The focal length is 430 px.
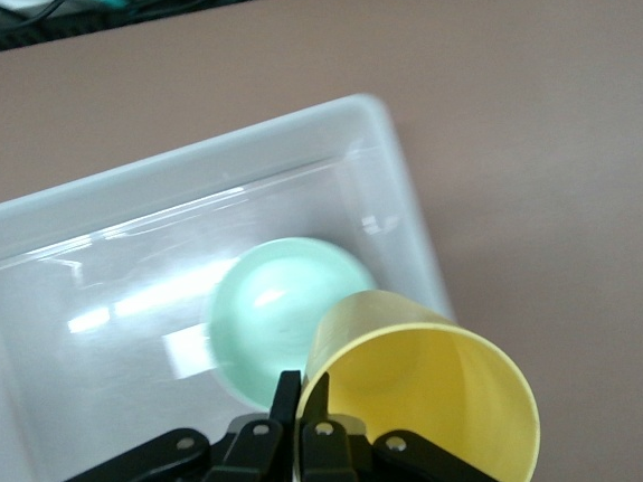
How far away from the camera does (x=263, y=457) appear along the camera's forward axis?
0.10 m

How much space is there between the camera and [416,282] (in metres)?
0.30

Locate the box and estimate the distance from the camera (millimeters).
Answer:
[36,345], 325 millimeters

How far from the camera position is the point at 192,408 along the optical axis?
0.33m

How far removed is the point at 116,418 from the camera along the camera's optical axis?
326 millimetres

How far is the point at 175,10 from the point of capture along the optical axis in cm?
35.3

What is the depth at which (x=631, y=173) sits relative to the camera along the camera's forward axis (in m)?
0.36

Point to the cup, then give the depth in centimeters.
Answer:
(426, 390), 19.4 centimeters

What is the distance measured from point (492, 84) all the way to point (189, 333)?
0.32 meters

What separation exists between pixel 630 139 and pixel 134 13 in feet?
1.38

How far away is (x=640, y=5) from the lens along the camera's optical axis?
36.6 cm

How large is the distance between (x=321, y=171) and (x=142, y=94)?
151 mm

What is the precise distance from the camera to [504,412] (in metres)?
0.15

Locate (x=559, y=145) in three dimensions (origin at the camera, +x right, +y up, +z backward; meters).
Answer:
(0.198, 0.079, -0.356)

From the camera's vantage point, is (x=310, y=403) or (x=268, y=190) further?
(x=268, y=190)

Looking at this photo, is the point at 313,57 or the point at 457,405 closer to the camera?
the point at 457,405

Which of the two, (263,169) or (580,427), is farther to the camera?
(580,427)

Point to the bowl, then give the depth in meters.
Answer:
(276, 313), 0.337 meters

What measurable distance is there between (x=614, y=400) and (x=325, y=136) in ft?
1.05

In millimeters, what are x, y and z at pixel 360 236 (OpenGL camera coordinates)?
(31, 3, -343)
